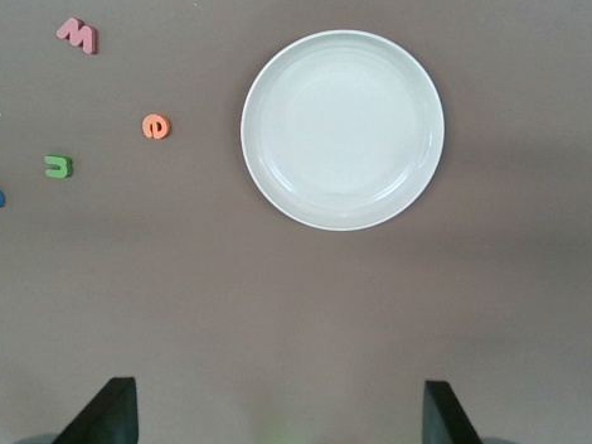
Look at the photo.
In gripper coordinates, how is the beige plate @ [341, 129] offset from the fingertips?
4.0 cm right, 10.6 cm up, 34.6 cm forward
